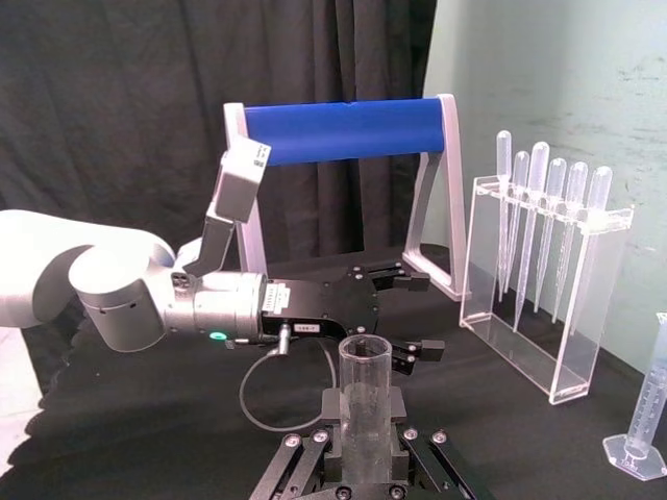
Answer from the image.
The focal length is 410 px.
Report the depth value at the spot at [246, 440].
~14.6 inches
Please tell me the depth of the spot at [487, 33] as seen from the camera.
~39.2 inches
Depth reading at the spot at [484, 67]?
~40.4 inches
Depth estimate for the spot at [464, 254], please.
~22.5 inches
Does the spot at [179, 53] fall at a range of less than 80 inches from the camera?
Yes
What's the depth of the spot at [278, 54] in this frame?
~40.0 inches
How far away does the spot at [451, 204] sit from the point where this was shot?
~22.1 inches
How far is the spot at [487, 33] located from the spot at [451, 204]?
~26.7 inches
